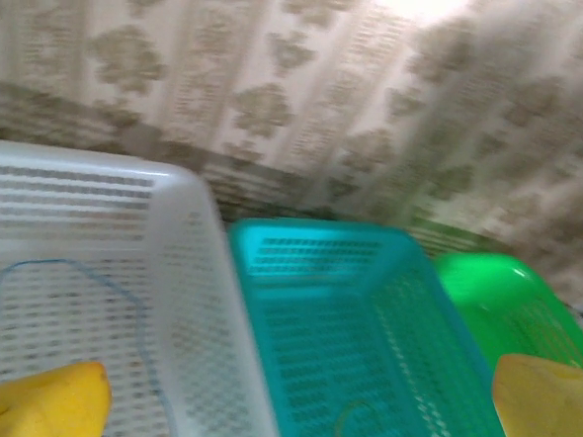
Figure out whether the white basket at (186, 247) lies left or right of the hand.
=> Left
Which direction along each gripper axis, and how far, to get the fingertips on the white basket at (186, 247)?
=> Left: 10.4 cm, down: 9.6 cm, forward: 25.6 cm
